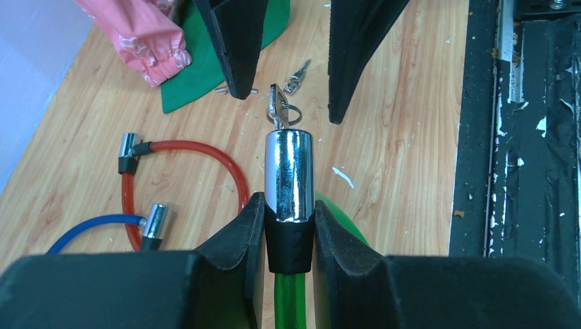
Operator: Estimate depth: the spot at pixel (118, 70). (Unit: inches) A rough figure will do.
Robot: 21
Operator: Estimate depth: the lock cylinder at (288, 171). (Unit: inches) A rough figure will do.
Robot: 5
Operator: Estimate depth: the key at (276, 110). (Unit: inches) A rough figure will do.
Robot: 5
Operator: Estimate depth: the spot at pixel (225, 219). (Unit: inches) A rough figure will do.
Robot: 14
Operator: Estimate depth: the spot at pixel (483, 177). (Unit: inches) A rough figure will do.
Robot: 11
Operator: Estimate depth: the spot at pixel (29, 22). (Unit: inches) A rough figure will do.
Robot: 21
